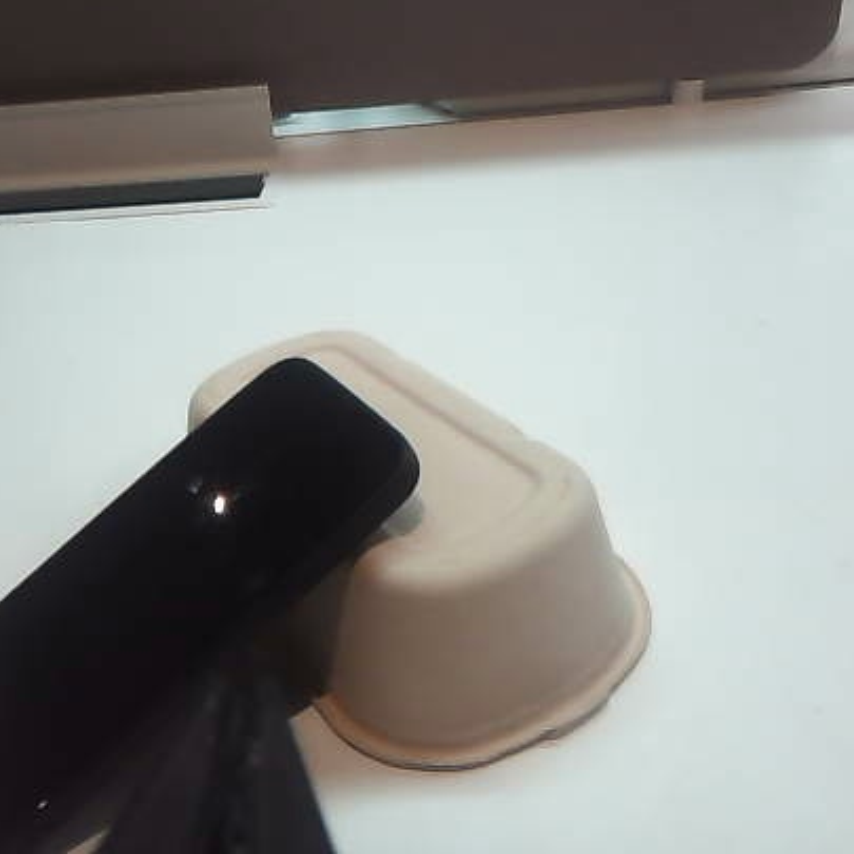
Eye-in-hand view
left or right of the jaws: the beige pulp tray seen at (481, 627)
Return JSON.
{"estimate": "right"}
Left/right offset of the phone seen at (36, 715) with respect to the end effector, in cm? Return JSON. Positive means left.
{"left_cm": 8}
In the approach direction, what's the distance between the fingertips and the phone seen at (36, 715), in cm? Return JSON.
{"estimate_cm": 11}
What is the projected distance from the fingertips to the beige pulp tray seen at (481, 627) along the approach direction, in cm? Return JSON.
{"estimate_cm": 12}
